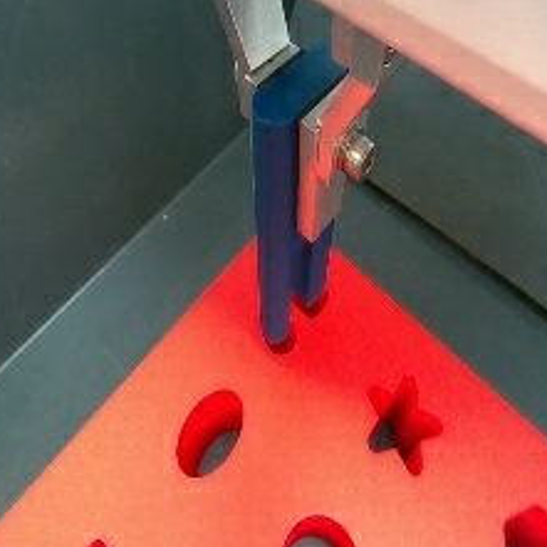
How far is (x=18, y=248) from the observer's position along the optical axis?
24.9 cm

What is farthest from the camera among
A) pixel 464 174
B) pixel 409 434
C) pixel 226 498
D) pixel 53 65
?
pixel 464 174

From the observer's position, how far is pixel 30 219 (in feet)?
0.820

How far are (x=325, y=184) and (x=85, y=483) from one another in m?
0.152

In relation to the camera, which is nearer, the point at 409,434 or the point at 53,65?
the point at 409,434

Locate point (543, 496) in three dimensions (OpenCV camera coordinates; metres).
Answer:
(0.123, 0.076, 0.173)

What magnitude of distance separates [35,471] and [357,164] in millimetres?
233

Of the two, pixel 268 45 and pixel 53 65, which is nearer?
pixel 268 45

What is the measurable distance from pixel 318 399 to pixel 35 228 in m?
0.201

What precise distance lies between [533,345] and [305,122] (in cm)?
23.1

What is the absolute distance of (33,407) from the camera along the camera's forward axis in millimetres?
247

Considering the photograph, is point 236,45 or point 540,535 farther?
point 540,535

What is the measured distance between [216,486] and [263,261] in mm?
84

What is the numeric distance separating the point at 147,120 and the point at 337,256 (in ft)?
0.537

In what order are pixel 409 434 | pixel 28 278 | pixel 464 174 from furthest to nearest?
pixel 464 174, pixel 28 278, pixel 409 434

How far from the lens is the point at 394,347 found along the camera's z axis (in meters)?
0.207

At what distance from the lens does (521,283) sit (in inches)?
10.53

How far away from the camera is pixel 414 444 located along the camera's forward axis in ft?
0.676

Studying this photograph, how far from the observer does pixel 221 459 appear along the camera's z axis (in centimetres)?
22.6

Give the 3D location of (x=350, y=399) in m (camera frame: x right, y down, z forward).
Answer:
(0.039, 0.048, 0.195)

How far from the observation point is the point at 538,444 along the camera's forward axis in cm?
18.3

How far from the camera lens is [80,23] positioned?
24.0 centimetres

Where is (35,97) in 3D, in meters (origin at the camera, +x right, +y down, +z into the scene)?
(-0.145, -0.080, 0.234)
